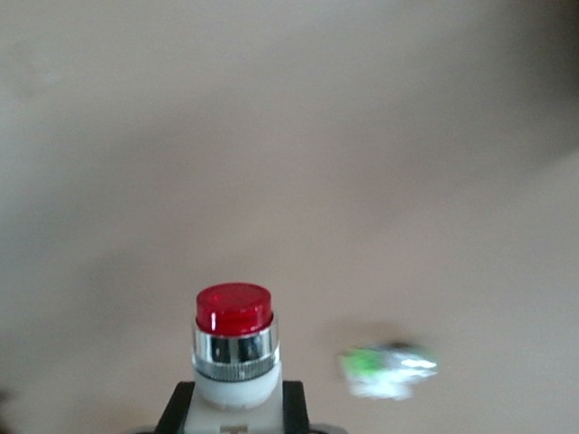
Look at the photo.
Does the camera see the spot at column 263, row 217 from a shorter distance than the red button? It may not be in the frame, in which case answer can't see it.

no

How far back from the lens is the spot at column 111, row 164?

288 millimeters

